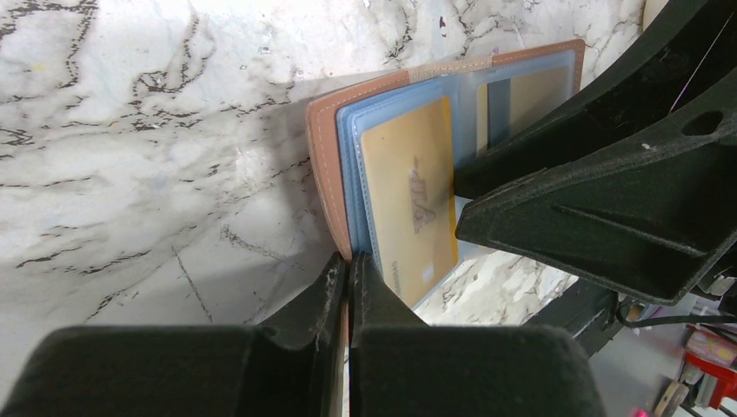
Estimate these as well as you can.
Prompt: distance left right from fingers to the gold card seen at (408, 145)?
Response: right 2.1 cm

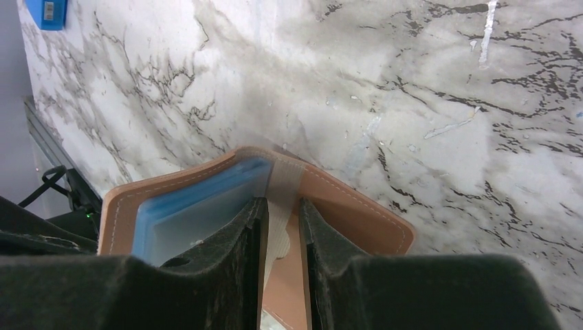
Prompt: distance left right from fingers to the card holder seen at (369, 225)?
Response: right 3.9 cm

